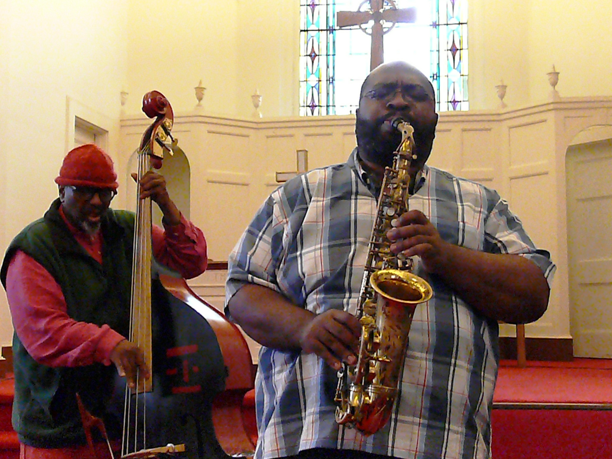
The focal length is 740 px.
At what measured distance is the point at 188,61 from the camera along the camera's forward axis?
8541 mm

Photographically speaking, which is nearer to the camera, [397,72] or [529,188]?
[397,72]

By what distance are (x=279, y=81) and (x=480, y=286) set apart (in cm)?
770

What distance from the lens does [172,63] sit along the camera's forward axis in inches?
336

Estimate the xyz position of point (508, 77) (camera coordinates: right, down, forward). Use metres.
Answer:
(2.27, -1.70, 8.34)

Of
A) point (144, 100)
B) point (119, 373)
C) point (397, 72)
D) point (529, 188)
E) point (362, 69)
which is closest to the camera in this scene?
point (397, 72)

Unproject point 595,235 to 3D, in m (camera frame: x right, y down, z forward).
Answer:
(2.96, 0.06, 7.59)

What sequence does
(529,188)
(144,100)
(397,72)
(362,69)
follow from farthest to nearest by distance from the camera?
(362,69)
(529,188)
(144,100)
(397,72)

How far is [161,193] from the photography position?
240cm

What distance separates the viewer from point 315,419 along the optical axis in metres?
1.35

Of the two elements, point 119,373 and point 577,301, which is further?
point 577,301

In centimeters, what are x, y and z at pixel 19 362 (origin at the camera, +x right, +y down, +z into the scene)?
(-91, 42, 238)

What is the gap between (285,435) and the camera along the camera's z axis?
54.1 inches

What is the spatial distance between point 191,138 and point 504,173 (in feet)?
10.6

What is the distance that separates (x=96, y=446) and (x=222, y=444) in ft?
1.27

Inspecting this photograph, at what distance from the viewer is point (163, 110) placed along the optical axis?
8.42 feet

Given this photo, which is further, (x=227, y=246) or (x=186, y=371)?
(x=227, y=246)

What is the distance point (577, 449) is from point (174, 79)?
255 inches

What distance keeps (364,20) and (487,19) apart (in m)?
2.32

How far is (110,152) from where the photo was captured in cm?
774

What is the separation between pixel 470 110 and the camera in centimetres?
778

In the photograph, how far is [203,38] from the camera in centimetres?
860

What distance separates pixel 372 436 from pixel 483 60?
7721mm
